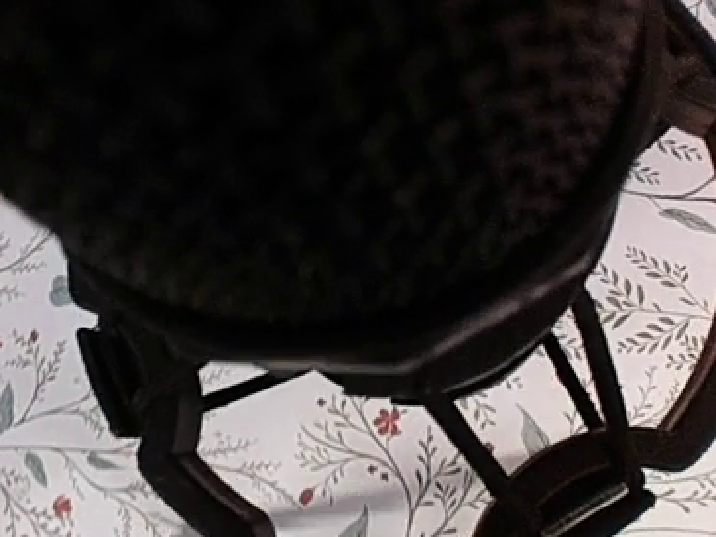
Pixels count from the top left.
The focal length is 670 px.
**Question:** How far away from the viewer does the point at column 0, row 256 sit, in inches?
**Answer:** 14.3in

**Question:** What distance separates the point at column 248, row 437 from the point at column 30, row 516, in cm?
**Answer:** 13.0cm

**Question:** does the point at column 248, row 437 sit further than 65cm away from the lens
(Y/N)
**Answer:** N

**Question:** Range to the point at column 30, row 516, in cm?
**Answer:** 30.8cm

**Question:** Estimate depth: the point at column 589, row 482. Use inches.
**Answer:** 2.8in

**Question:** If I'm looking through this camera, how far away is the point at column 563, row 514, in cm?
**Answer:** 7.0cm

